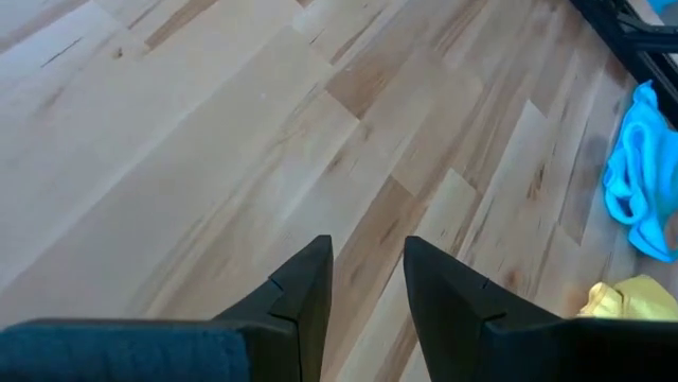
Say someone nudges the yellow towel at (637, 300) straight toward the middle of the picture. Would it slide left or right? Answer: left
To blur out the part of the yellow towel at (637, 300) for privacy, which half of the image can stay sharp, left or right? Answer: left
